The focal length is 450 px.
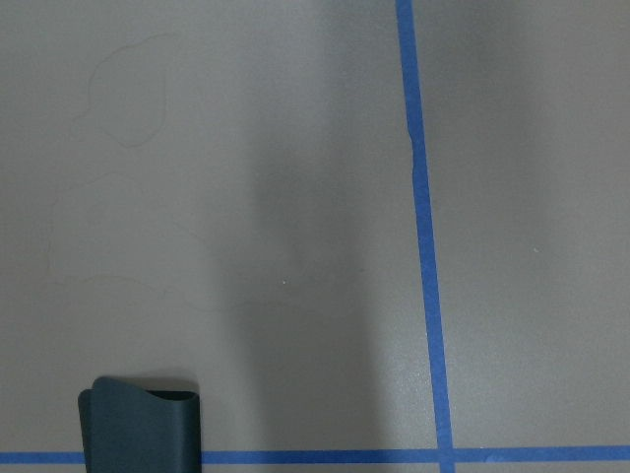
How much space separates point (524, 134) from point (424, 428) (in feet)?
0.67

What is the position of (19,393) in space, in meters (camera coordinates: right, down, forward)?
(-0.240, 0.129, 0.366)

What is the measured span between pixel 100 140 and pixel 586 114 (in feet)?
1.07

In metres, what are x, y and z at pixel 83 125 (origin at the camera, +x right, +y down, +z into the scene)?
(-0.171, -0.080, 0.334)

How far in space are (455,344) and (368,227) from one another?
0.10 m

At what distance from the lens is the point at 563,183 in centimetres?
28.0

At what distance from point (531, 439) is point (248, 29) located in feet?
1.08

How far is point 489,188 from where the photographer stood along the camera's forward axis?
288 millimetres

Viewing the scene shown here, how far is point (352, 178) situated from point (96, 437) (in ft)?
0.91

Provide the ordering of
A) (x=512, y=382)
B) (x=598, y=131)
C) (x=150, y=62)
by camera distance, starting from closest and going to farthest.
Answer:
(x=598, y=131)
(x=512, y=382)
(x=150, y=62)

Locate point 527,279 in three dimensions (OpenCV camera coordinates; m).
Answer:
(0.135, 0.028, 0.289)

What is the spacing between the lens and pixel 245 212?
0.32 meters

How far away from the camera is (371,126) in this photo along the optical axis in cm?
29.7

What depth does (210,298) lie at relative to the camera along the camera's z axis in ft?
1.08

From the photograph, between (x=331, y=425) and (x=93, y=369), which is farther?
(x=93, y=369)

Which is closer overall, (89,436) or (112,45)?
(112,45)

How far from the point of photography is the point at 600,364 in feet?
0.94

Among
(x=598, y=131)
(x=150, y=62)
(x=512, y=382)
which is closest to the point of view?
(x=598, y=131)

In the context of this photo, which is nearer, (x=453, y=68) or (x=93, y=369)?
(x=453, y=68)

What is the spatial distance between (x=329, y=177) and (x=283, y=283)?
80 millimetres

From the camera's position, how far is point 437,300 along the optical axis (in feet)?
0.98

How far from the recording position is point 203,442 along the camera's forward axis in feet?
1.11

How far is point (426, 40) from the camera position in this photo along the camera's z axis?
28.6cm
